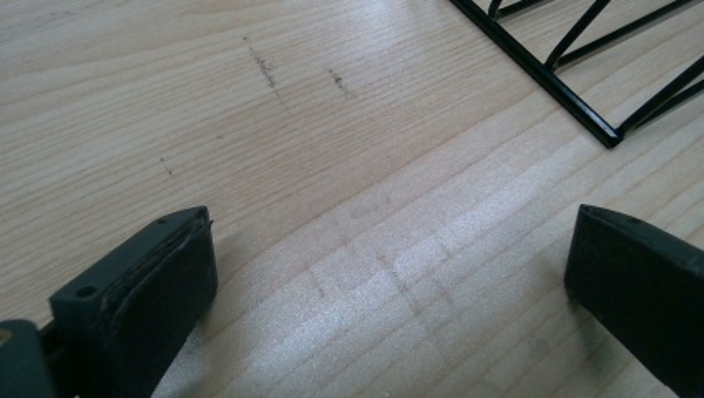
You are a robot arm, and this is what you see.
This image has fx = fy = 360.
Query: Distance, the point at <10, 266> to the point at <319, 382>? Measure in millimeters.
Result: 92 mm
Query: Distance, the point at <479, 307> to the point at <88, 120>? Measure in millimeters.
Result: 138 mm
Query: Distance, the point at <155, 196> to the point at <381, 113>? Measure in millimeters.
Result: 76 mm
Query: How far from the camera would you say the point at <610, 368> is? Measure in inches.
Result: Depth: 3.4 in.
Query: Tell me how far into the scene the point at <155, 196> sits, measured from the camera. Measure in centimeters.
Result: I'd estimate 11.0 cm.
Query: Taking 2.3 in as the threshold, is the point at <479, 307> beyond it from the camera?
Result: Yes
